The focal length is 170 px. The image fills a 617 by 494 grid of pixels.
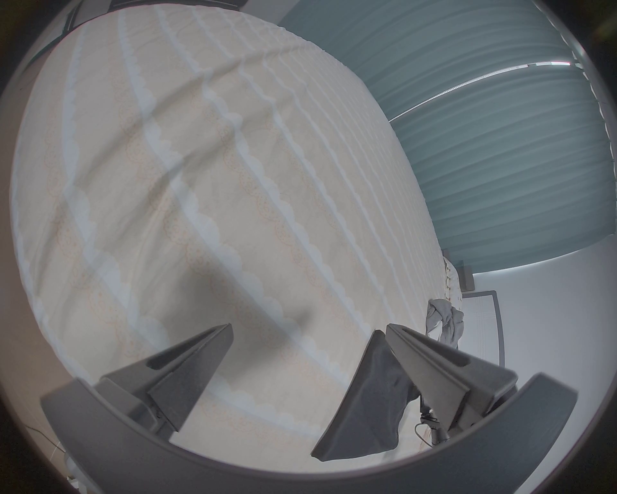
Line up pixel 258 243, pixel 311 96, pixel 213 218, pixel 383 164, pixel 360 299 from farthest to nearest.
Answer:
1. pixel 383 164
2. pixel 311 96
3. pixel 360 299
4. pixel 258 243
5. pixel 213 218

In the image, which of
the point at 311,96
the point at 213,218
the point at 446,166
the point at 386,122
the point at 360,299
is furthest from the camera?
the point at 446,166

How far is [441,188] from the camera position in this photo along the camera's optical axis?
3.774ft

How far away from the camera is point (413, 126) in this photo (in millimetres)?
1017

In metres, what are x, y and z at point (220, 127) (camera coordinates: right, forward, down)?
(-0.086, 0.131, -0.118)

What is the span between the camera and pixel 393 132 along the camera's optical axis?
862 mm

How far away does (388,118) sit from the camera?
1.09 metres

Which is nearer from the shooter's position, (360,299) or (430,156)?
(360,299)

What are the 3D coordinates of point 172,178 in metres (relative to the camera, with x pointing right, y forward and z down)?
(-0.103, 0.100, -0.052)

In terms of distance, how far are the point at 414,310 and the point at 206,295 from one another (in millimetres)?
496

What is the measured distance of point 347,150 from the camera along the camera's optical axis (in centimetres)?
29.6

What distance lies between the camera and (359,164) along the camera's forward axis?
31.9 centimetres

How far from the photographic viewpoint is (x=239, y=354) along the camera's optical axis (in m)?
0.11

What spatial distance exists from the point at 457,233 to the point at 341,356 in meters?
1.77

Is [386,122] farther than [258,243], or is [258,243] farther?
[386,122]

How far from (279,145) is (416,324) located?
53.7cm

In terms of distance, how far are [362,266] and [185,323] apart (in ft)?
0.76

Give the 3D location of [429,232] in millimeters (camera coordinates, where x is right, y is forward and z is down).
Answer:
(713, 841, -84)

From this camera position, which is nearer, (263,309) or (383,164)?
(263,309)

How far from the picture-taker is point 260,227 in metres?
0.15

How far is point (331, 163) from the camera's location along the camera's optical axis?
246 mm

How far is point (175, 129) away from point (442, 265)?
1520 millimetres

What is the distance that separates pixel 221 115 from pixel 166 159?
78 millimetres
